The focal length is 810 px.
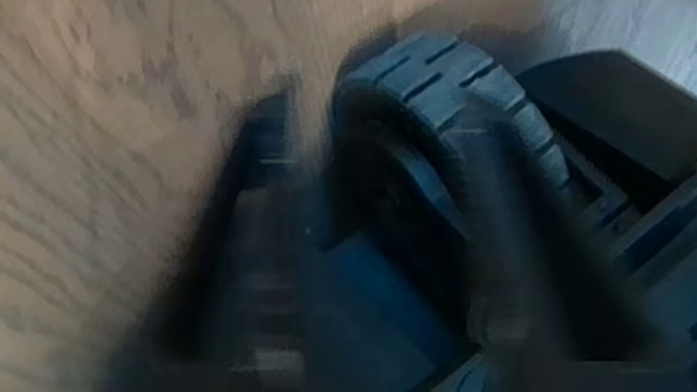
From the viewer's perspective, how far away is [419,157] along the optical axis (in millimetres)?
401

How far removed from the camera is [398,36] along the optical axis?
49.8cm

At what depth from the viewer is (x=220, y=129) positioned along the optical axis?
44.3 centimetres

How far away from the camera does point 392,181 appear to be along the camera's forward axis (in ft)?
1.364

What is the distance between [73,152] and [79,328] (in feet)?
0.539

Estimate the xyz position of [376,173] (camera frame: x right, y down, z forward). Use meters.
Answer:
(0.014, -0.012, 0.425)

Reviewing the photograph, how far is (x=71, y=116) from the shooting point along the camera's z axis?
0.351 meters

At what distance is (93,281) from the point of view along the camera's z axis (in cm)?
46.5

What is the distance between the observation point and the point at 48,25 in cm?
30.3

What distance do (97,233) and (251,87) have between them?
11.7 cm

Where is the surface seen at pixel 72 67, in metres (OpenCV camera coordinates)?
(-0.117, -0.054, 0.330)

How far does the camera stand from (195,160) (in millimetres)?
447

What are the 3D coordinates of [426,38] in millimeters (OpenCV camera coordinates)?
(40, -82, 414)

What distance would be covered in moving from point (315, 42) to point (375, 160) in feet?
0.256

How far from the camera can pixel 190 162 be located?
0.446 metres
